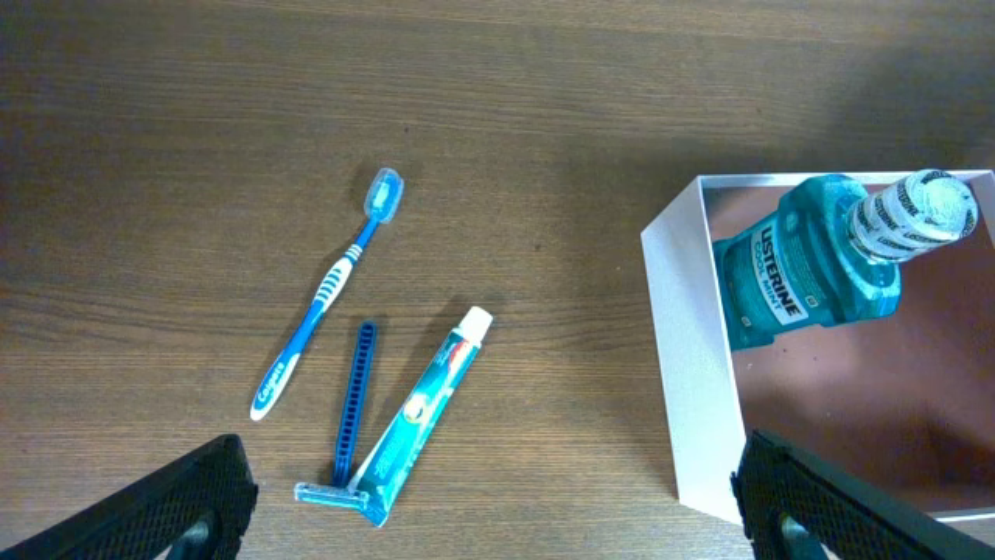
Operator: Which side would I find the mouthwash bottle on relative to my fingers, left or right?
Robot: right
Operator: If the hand keeps moving straight where it points, how far until the fingertips are level with the toothbrush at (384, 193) (cm)? Leave out the unit.
Robot: 26.8
Operator: Work out how far the gripper fingertips are from the toothpaste tube. Measure in cm. Leave out the unit.
Robot: 24.1
Operator: The mouthwash bottle — how far ahead of the fingertips along the approach axis (cm)? Leave out the unit.
Robot: 15.7
Operator: So if I just push forward from here, do I pass within 4.5 centimeters of the toothbrush? Reply YES or NO.
Robot: NO
